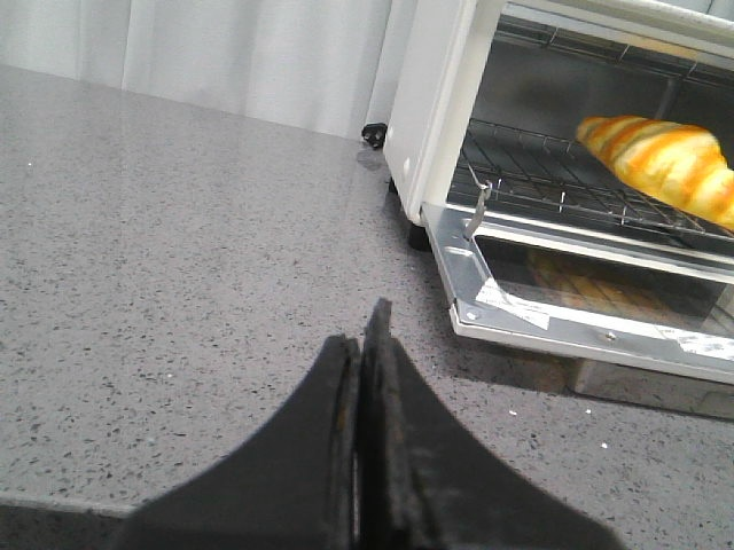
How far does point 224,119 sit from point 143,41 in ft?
0.442

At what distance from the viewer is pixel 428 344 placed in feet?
1.021

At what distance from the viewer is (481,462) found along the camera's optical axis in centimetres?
7.2

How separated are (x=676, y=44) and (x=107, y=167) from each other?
425 millimetres

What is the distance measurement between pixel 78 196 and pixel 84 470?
25.5 cm

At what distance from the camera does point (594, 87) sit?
578 millimetres

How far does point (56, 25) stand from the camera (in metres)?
0.683

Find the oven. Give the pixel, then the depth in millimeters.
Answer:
(442,102), 377 millimeters

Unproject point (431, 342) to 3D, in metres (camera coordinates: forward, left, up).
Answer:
(0.313, -0.036, -0.052)

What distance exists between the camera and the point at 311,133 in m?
0.749

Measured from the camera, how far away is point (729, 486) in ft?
0.839

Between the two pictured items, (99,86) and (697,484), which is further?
(99,86)

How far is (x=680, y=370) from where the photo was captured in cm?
28.6

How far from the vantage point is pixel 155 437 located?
208 millimetres

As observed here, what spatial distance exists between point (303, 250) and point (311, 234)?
0.104 ft

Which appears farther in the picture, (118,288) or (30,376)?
(118,288)

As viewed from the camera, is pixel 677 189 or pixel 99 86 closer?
pixel 677 189

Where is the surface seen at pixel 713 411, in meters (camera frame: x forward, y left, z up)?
(0.305, -0.186, -0.088)
